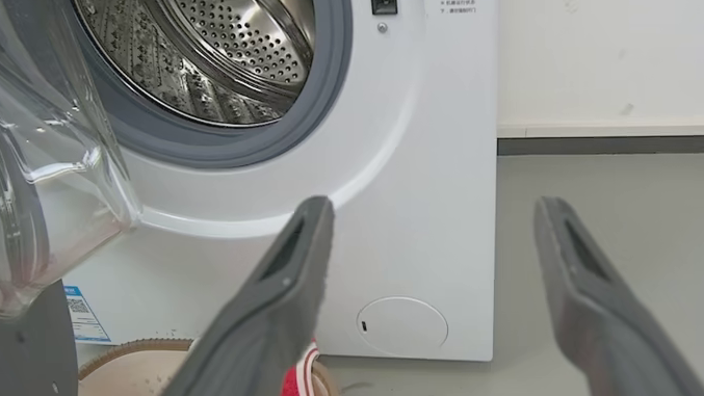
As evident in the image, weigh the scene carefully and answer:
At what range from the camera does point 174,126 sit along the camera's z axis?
612 mm

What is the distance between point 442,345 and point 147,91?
0.478m

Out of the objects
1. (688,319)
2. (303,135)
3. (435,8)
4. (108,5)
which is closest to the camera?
(435,8)

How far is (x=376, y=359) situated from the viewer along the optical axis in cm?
73.2

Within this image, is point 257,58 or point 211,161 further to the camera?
point 257,58

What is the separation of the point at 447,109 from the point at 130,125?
350 millimetres

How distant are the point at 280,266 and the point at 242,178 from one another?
1.649 ft

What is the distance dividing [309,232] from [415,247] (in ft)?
1.561

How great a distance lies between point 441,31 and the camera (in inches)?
16.81

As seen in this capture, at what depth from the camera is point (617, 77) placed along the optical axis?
970 millimetres

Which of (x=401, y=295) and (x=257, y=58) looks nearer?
(x=401, y=295)

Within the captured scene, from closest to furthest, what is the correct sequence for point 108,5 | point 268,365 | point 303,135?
point 268,365 < point 303,135 < point 108,5

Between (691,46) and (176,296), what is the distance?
39.04 inches

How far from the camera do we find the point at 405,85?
1.573ft

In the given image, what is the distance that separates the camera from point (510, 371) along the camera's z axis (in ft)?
2.219

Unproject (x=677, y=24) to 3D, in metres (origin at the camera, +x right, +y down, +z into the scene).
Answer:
(0.612, -0.330, 0.891)

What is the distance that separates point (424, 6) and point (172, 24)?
0.624 metres

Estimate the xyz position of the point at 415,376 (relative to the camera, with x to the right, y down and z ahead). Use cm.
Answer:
(8.5, 24.2, 69.9)

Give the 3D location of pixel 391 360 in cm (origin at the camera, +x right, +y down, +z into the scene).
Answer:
(5.4, 22.6, 72.4)

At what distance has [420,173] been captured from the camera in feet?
1.679

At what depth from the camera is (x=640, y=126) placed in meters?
1.011

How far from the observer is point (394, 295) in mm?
618

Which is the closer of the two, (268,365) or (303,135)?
(268,365)
